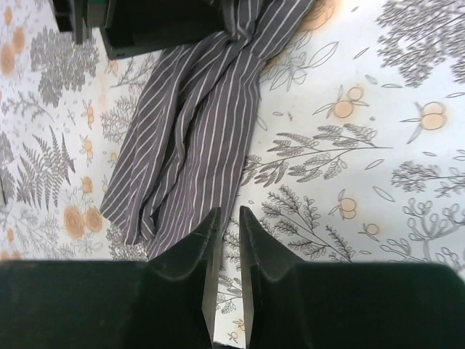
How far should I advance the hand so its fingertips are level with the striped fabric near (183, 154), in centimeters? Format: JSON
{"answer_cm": 7}
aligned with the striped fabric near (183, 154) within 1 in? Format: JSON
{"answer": false}
